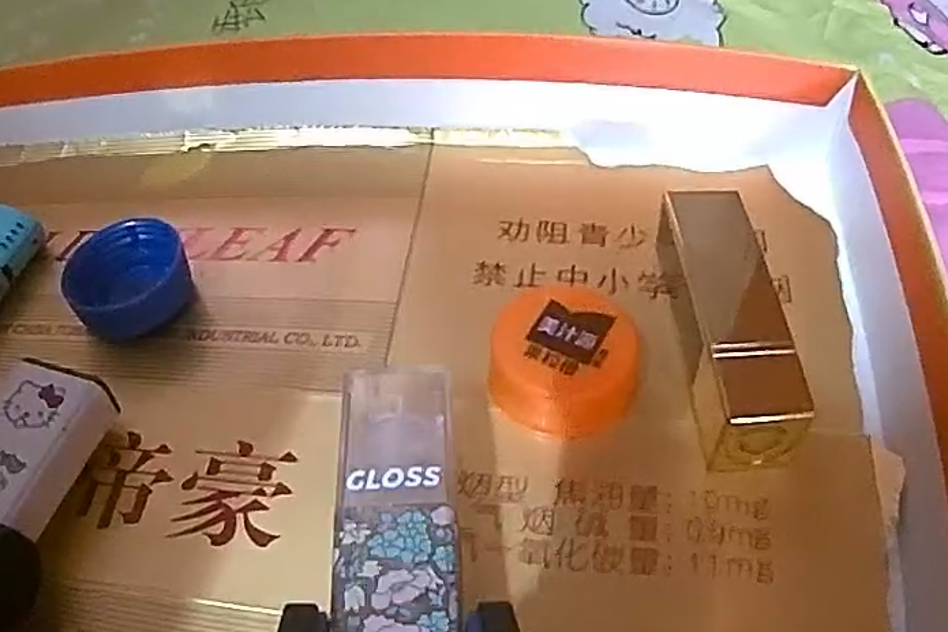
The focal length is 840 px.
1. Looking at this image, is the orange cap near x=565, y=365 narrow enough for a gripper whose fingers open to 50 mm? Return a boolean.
True
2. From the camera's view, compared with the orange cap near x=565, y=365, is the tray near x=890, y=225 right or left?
Right.
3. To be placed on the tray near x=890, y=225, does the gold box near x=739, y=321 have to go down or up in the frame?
Up.
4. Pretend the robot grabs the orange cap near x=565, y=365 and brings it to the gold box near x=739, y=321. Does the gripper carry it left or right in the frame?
Right.
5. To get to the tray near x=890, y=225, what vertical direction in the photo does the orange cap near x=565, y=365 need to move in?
Up.
